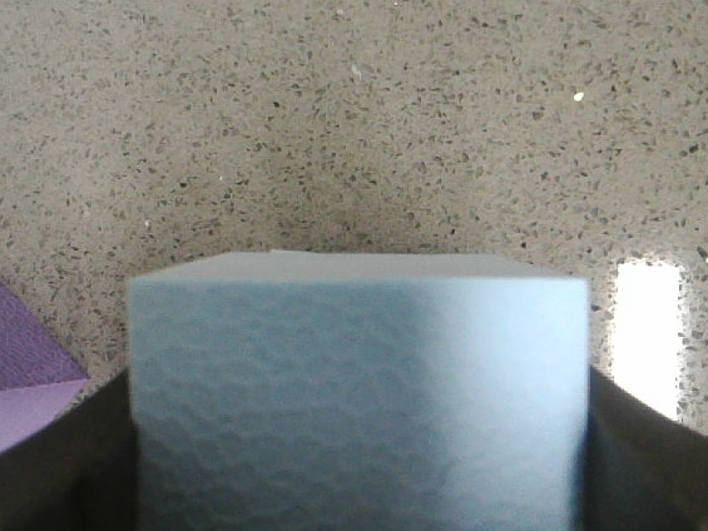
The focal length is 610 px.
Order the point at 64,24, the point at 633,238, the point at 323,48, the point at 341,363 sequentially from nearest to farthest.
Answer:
the point at 341,363, the point at 633,238, the point at 323,48, the point at 64,24

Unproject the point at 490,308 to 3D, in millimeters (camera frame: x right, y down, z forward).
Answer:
(18, 6, 80)

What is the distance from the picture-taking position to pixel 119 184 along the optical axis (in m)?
0.233

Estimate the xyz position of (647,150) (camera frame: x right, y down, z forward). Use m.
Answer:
(0.097, -0.038, 0.202)

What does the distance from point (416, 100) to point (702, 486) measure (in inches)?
6.72

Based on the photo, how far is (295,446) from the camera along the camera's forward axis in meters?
0.081

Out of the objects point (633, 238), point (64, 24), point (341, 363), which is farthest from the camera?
point (64, 24)

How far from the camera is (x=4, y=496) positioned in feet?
0.217

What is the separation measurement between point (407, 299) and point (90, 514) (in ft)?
0.146

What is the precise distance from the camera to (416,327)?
0.080 metres

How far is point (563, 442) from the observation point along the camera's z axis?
8.4 cm

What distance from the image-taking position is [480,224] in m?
0.209

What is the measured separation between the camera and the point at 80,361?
22.8 centimetres

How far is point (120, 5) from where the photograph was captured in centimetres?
24.2

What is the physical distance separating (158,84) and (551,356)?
201mm

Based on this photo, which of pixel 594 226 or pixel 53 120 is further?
pixel 53 120

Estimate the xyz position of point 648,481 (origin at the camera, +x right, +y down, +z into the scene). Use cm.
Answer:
(3.3, 2.4, 7.0)

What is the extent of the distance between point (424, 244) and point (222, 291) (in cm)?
13.8

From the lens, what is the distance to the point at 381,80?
0.722 ft

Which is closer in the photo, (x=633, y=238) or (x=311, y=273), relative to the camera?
(x=311, y=273)

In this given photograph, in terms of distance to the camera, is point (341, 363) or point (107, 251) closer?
point (341, 363)

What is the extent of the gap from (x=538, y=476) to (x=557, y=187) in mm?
141

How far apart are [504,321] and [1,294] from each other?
211 millimetres
